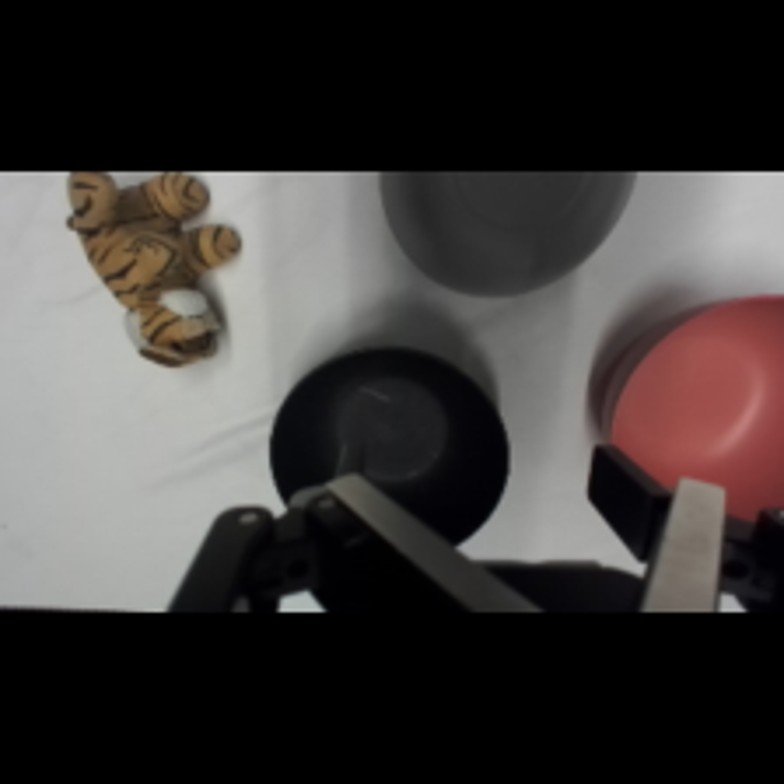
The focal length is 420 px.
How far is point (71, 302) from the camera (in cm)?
34.5
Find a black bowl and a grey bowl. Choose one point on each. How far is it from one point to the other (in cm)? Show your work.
Black bowl: at (390, 439), depth ≈ 36.8 cm
Grey bowl: at (505, 229), depth ≈ 25.7 cm
Gap across the image ≈ 15.6 cm
Depth gap = 36.8 − 25.7 = 11.1 cm
Straight-line distance = √(gap across the image² + depth gap²) = √(15.6² + 11.1²) = 19.1 cm
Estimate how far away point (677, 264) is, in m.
0.318
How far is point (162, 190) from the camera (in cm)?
29.6
